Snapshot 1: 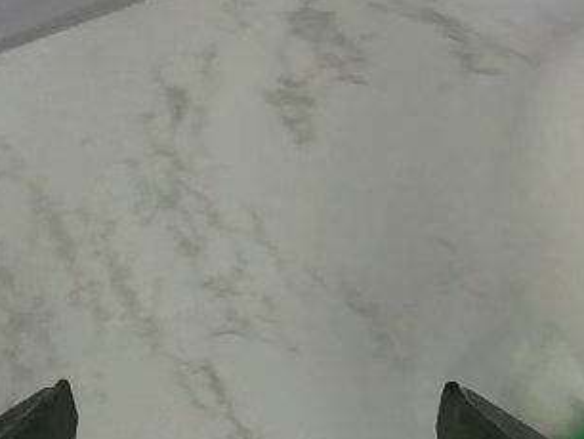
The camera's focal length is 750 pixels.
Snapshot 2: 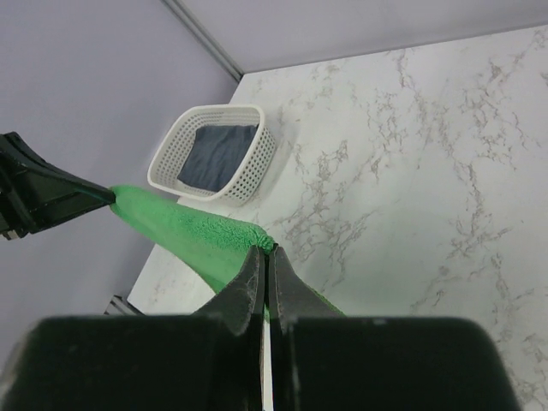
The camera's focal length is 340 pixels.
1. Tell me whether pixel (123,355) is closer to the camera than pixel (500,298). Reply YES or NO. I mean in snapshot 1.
NO.
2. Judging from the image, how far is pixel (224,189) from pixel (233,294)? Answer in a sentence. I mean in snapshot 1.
Measured in 3D, the distance from pixel (224,189) to pixel (233,294) is 6.7 cm.
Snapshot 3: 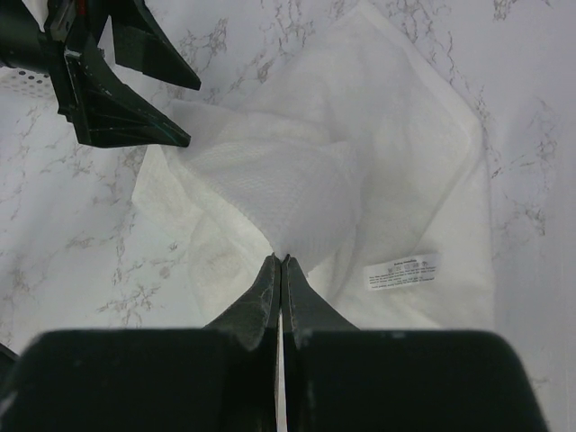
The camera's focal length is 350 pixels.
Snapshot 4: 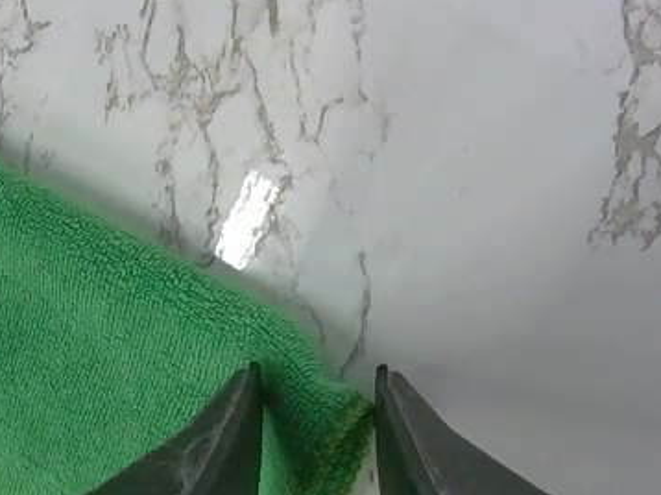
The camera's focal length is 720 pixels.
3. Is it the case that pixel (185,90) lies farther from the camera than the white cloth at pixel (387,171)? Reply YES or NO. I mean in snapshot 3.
YES.
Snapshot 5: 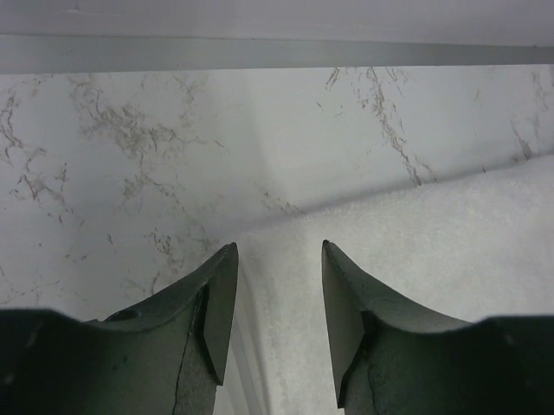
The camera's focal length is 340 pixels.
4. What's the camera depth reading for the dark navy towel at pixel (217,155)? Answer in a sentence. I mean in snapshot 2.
The camera sees the dark navy towel at pixel (217,155) at a depth of 84.2 cm.
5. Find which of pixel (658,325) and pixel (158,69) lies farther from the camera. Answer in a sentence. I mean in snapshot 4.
Of the pair pixel (658,325) and pixel (158,69), the one farther out is pixel (158,69).
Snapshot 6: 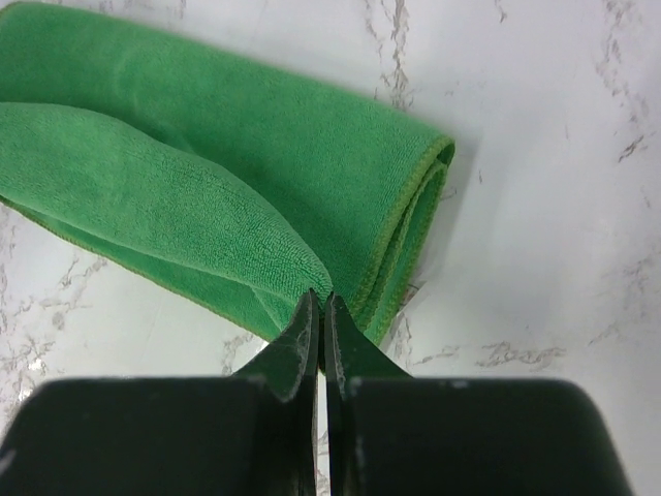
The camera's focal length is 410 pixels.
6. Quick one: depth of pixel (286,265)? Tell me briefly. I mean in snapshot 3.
The distance from the camera to pixel (286,265) is 13.3 cm.
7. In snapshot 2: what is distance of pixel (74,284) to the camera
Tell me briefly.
The picture puts pixel (74,284) at a depth of 79.7 cm.
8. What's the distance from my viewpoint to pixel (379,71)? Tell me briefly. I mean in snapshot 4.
Pixel (379,71) is at a depth of 14.8 cm.
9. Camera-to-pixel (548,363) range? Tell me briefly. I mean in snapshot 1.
Pixel (548,363) has a depth from the camera of 29.4 cm.
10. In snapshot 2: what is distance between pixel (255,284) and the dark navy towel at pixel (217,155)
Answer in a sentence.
In the real scene, pixel (255,284) and the dark navy towel at pixel (217,155) are separated by 77.0 cm, point to point.
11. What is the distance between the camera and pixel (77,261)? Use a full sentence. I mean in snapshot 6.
The distance between the camera and pixel (77,261) comes out to 28.7 cm.
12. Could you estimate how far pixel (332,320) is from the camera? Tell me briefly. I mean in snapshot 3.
Measured from the camera, pixel (332,320) is 8.3 cm away.
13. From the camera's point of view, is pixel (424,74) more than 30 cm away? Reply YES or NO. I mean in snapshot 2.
YES.
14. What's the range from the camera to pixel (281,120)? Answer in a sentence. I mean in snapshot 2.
From where the picture was taken, pixel (281,120) is about 78.9 cm away.
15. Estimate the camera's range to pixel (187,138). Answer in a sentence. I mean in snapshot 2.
The estimated depth of pixel (187,138) from the camera is 91.5 cm.
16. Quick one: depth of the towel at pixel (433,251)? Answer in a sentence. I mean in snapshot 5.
From where the picture was taken, the towel at pixel (433,251) is about 22.3 cm away.
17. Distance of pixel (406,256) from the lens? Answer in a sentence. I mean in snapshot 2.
From where the picture was taken, pixel (406,256) is about 48.2 cm away.
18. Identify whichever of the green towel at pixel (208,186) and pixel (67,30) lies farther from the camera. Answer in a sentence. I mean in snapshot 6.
Comparing pixel (67,30) and the green towel at pixel (208,186), the more distant object is pixel (67,30).
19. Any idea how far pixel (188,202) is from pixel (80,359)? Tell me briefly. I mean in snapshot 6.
Going straight from pixel (188,202) to pixel (80,359) covers 18.7 cm.
